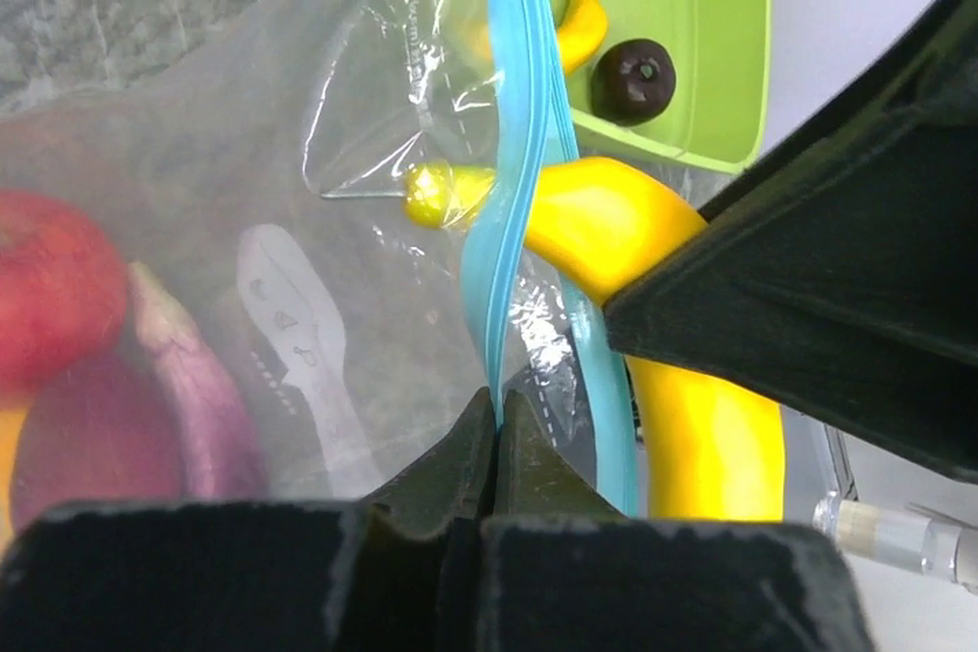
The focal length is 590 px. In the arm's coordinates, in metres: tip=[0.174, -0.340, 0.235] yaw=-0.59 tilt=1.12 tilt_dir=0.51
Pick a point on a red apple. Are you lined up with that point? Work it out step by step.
Red apple: pixel (37, 266)
Going straight down, the gripper lands at: (234, 377)
Gap right in the picture ~ -0.083 m
Gap up in the picture ~ 0.050 m
Picture right, in the arm's axes = (cos(yaw), sin(yaw)) = (cos(-0.59), sin(-0.59)) = (0.831, -0.556)
Picture up, in the arm's axes = (-sin(yaw), cos(yaw)) = (0.556, 0.831)
Move = gap right * picture right + gap up * picture up = -0.083 * (0.831, -0.556) + 0.050 * (0.556, 0.831) = (-0.041, 0.088) m
New position = tip + move = (0.174, -0.340) + (-0.041, 0.088) = (0.133, -0.252) m
Length of the move = sqrt((-0.041)**2 + 0.088**2) = 0.097 m
Lined up (within 0.02 m)? 0.097 >= 0.02, so no
